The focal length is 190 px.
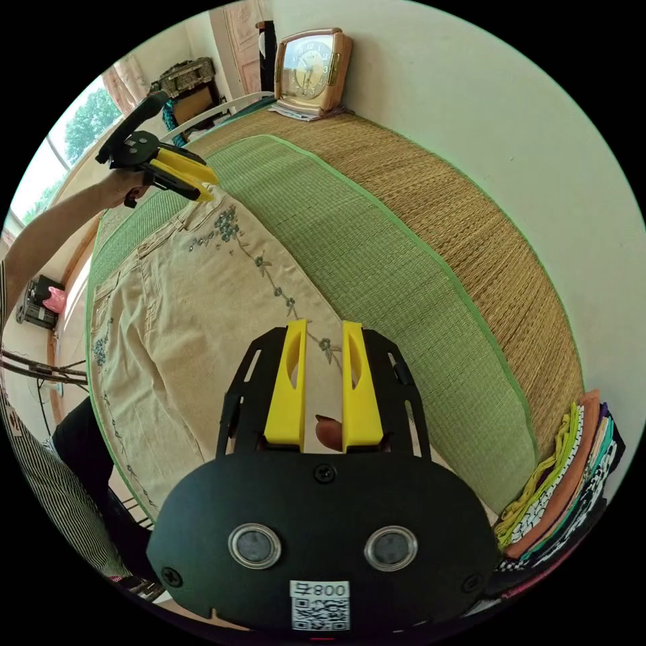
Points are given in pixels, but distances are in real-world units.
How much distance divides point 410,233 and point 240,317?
0.217 meters

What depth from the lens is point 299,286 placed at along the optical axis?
0.189 m

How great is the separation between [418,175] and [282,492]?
38.1 centimetres

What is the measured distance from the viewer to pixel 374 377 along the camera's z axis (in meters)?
0.080

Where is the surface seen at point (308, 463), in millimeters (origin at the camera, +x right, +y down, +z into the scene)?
(-5, 39, 47)

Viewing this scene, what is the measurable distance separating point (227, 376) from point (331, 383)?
0.342 ft

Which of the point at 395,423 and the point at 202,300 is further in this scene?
the point at 202,300

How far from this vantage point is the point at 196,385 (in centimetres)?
16.9

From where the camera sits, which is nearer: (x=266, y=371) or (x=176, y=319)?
(x=266, y=371)

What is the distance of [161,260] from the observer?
0.212 meters

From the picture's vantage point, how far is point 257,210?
8.61 inches

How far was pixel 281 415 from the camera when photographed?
0.065 m

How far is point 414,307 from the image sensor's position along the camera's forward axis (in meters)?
0.180

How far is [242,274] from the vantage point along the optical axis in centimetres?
19.6

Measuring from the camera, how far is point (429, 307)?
17.9 centimetres

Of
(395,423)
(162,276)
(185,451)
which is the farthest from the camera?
(162,276)

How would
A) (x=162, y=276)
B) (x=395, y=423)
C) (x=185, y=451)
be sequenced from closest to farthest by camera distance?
(x=395, y=423), (x=185, y=451), (x=162, y=276)

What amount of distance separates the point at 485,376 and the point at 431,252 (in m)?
0.154

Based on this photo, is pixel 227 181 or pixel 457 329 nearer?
pixel 457 329

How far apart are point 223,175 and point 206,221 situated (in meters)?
0.128

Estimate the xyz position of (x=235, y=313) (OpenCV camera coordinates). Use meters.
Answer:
(-0.094, -0.017, 0.187)

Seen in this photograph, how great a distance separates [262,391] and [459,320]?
20.2 centimetres

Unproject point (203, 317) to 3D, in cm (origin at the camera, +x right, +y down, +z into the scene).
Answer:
(-13.5, -1.4, 18.8)
